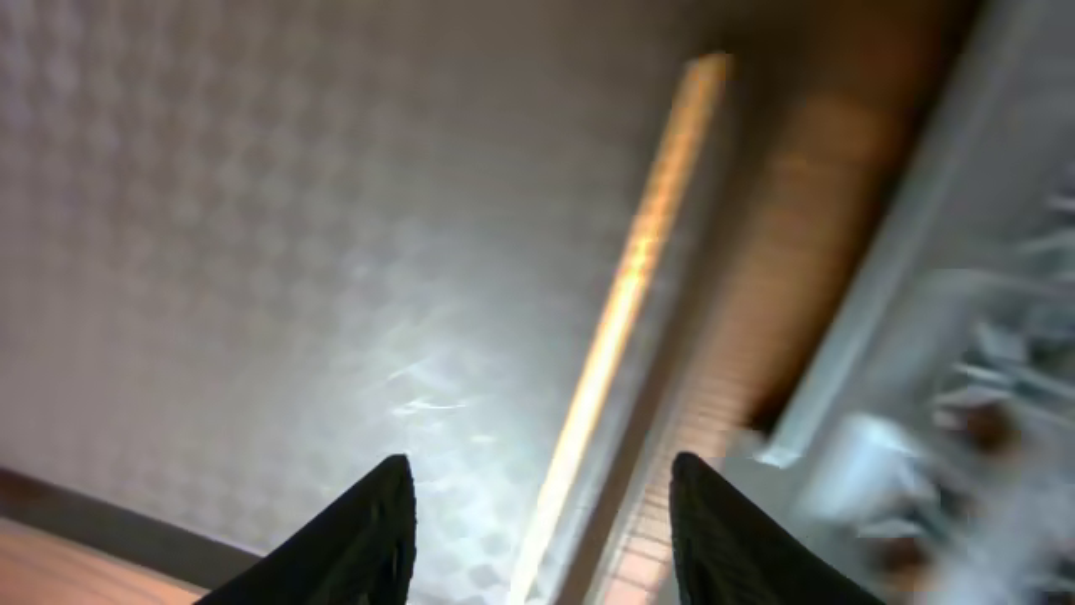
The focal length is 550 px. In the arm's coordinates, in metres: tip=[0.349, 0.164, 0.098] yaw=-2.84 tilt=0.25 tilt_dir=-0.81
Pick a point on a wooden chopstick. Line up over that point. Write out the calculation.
Wooden chopstick: at (630, 303)
Where the gripper would land: (566, 336)
Gap right in the picture ≈ 0.022 m
Gap up in the picture ≈ 0.013 m
Picture right, in the arm's axes = (cos(yaw), sin(yaw)) = (cos(-2.84), sin(-2.84)) = (-0.955, -0.297)
Picture up, in the arm's axes = (-sin(yaw), cos(yaw)) = (0.297, -0.955)
Move = gap right * picture right + gap up * picture up = 0.022 * (-0.955, -0.297) + 0.013 * (0.297, -0.955) = (-0.017, -0.019) m
Target = tip + move = (0.349, 0.164) + (-0.017, -0.019) = (0.332, 0.145) m
Distance to move = sqrt((-0.017)^2 + (-0.019)^2) = 0.025 m
Lined up to begin with (within 0.02 m)? 0.025 >= 0.02, so no
